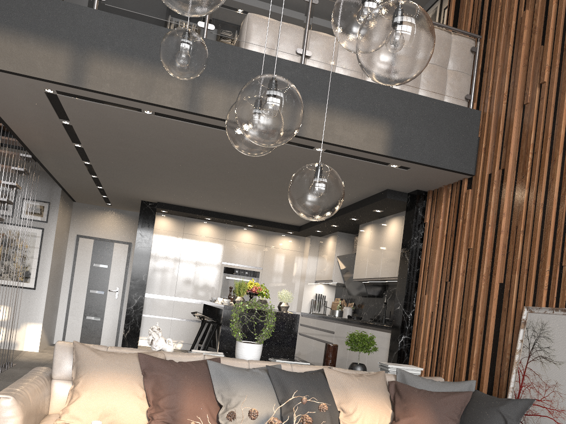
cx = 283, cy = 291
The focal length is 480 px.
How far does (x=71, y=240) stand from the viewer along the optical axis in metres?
8.94

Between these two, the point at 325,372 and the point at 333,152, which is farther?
the point at 333,152

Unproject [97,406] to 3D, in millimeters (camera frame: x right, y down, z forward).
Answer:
(-1093, 679, 2843)

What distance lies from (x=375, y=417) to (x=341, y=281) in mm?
4759

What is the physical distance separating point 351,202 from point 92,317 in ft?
18.0

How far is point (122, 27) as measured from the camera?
3651 mm

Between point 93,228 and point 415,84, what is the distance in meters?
6.69

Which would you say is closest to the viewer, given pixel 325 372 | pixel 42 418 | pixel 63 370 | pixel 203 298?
pixel 42 418

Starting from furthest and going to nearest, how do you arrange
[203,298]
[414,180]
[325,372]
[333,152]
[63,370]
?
1. [203,298]
2. [414,180]
3. [333,152]
4. [325,372]
5. [63,370]

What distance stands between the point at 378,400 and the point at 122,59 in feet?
10.3

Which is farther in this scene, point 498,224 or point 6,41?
point 498,224

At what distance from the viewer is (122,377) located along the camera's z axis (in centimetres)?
296

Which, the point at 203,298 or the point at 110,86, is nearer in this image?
the point at 110,86

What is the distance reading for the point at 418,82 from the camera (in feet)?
14.4

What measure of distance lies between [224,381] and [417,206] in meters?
3.11

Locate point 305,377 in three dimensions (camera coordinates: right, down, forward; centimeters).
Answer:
(15, 59, 331)

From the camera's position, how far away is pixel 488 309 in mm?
4057

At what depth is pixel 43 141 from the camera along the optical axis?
5139mm

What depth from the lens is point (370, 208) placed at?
19.5 feet

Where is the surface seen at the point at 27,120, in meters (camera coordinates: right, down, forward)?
(-2.39, -1.59, 4.52)

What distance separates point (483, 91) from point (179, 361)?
366 centimetres

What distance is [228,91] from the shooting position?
3.86 meters

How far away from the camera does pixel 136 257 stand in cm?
790
